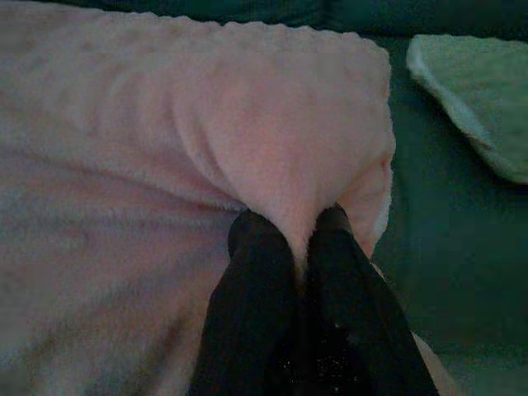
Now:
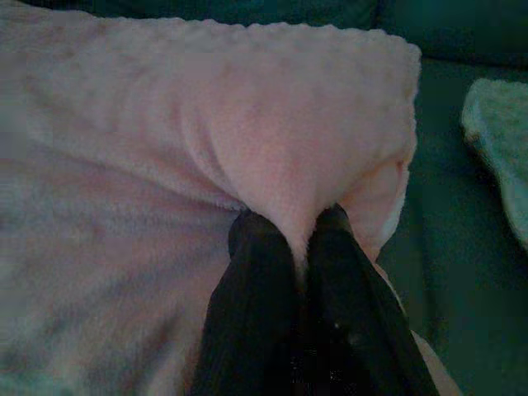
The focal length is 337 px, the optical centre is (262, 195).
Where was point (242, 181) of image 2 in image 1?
moved
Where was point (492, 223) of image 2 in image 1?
[441, 130]
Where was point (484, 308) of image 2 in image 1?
[442, 177]
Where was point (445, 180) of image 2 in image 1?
[403, 109]
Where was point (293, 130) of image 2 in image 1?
moved
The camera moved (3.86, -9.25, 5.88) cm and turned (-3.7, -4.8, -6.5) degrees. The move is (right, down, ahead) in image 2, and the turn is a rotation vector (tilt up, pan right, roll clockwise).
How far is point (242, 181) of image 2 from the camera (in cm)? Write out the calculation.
Same point in image 1: it moved, so can't triangulate
Depth by eye ≈ 8.0 cm
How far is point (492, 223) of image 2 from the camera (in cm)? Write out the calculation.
Same point in image 1: (441, 130)
Lens distortion: small
With the camera's turn undone = (441, 130) rotated by (3.7, 4.8, 6.5) degrees = (490, 127)
Parallax in y = 127 − 223 = -96 px
Pixels from centre = 127 − 195 = -68 px
Depth = (focal length × move down − pixels from centre × move ahead) ÷ parallax = (337 × (-9.25) − (-68) × 5.88) ÷ (-96) = (-3117.25 − (-399.84)) ÷ (-96) = -2717.41 ÷ (-96) = 28.3 cm
